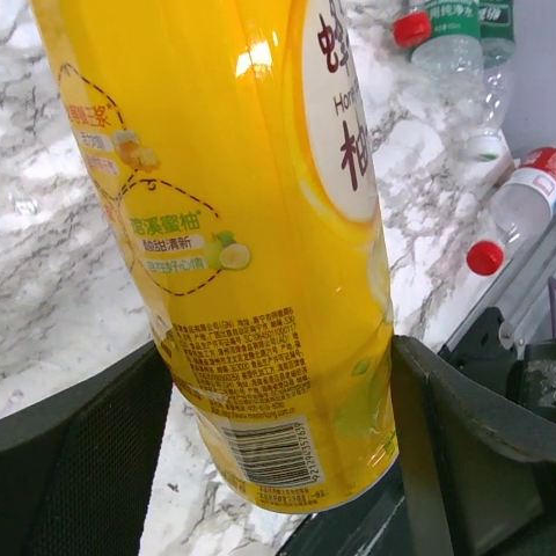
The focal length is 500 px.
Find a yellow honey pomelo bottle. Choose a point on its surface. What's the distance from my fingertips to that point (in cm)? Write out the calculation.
Where the fingertips would meet: at (281, 347), depth ≈ 14.9 cm
Yellow honey pomelo bottle: at (210, 87), depth ≈ 8.2 cm
Forward = object depth - fingertip depth = 8.2 - 14.9 = -6.7 cm
Right of the fingertips ≈ -0.8 cm
Down from the fingertips ≈ -5.1 cm
Straight-line distance = √(forward² + right² + down²) = √((-6.7)² + (-0.8)² + (-5.1)²) = 8.5 cm
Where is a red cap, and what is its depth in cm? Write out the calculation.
Pixel: (487, 255)
Edges: (472, 271), (498, 244)
Apparent span = √((498 - 472)² + (271 - 244)²) = 37 px
Physical span ≈ 3.4 cm
Depth = focal length × physical span / apparent span = 500 × 3.4 / 37 = 45.9 cm
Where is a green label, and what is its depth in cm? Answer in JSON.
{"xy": [497, 29], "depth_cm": 48.1}
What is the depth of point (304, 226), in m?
0.10
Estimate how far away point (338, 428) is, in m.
0.13
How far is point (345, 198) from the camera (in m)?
0.10
